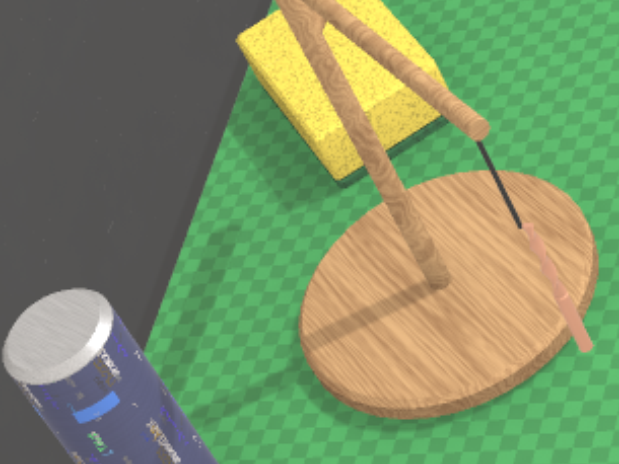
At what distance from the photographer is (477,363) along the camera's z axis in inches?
44.24

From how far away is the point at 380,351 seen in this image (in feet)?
3.783

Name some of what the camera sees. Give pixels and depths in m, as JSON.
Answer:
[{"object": "can", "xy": [116, 420], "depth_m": 1.073}, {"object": "sponge", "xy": [368, 80], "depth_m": 1.251}]

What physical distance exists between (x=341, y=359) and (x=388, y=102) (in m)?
0.151

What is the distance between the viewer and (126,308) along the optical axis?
172.3cm

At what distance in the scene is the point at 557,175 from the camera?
120.8 centimetres

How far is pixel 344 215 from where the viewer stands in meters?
1.249

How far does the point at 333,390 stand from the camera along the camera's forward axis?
1.152m

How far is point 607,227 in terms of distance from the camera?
117.0 centimetres

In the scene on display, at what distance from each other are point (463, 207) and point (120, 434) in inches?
8.70

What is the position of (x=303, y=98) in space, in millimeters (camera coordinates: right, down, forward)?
(-3, -68, 1262)

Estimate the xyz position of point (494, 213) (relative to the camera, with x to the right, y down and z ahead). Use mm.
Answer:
(88, -9, 1186)

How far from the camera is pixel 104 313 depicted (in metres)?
1.063
